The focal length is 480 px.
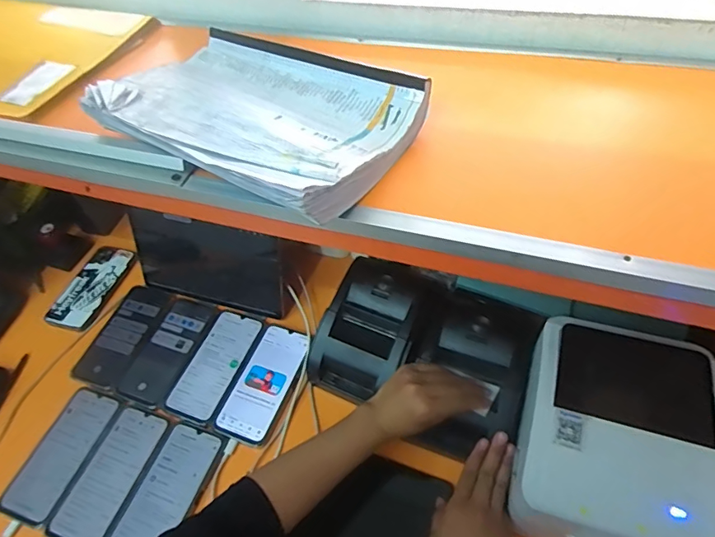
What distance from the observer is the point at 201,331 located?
72.8 centimetres

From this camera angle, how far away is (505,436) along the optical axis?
528mm

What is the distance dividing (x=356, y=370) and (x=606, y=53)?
472mm

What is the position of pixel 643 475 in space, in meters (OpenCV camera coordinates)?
(0.247, 0.179, 0.414)

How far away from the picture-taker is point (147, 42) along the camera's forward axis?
0.67 meters

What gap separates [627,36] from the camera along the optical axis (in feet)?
1.69

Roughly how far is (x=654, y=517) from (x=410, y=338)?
292 millimetres

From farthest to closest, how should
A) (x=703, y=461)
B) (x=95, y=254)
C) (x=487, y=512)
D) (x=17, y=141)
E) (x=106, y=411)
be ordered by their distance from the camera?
(x=95, y=254) > (x=106, y=411) > (x=17, y=141) > (x=487, y=512) > (x=703, y=461)

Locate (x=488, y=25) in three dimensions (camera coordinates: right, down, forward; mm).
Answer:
(152, -281, 554)

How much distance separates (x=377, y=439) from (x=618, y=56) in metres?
0.49

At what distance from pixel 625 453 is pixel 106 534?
57.3 cm

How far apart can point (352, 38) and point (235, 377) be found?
47.9 centimetres

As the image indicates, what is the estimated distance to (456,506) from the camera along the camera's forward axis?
49.7 cm

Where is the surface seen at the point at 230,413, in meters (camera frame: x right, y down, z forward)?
(-0.171, 0.196, 0.646)

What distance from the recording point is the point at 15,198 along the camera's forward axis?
857mm

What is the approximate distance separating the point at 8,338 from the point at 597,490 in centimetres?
84.4

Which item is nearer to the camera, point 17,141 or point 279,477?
point 279,477

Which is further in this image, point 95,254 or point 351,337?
point 95,254

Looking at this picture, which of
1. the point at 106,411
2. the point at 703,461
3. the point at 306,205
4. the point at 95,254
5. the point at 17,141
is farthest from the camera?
the point at 95,254

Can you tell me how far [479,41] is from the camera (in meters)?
0.56

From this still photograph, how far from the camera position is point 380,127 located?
0.46 m

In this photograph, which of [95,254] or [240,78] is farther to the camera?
[95,254]

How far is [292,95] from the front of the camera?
0.50 m
